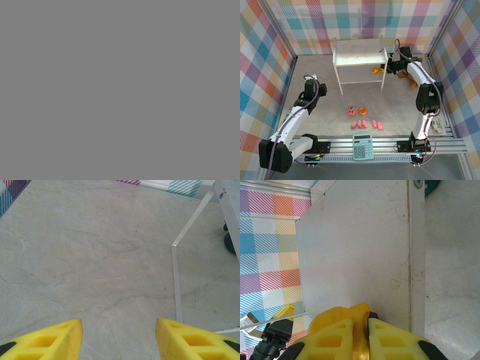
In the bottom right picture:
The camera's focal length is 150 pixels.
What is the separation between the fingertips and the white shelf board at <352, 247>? 67 millimeters
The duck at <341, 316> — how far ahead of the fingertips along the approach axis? 10 millimeters
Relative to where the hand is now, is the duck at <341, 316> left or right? left
